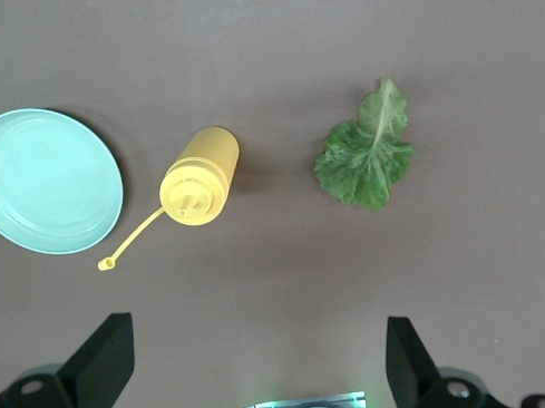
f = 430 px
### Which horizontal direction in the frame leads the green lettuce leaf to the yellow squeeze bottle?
left

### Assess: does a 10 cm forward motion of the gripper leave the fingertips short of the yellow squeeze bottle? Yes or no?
yes

